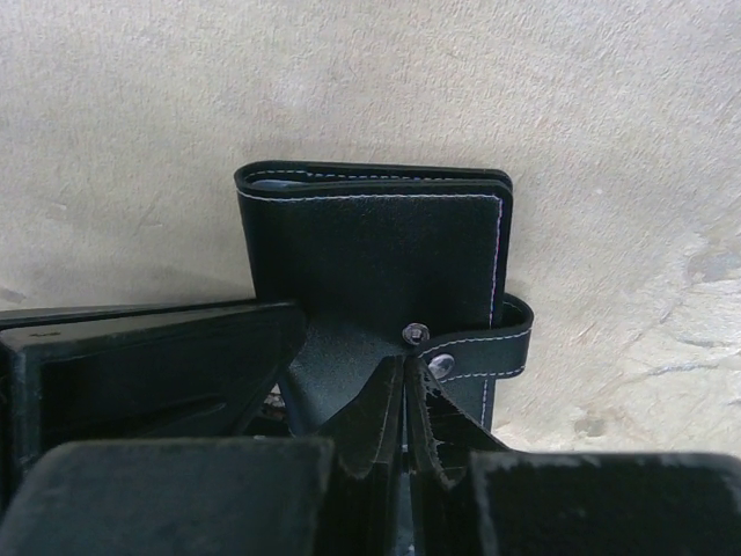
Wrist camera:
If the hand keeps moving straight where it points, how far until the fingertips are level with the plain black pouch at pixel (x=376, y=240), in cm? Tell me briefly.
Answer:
2.6 centimeters forward.
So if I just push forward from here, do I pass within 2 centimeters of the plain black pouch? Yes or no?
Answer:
No
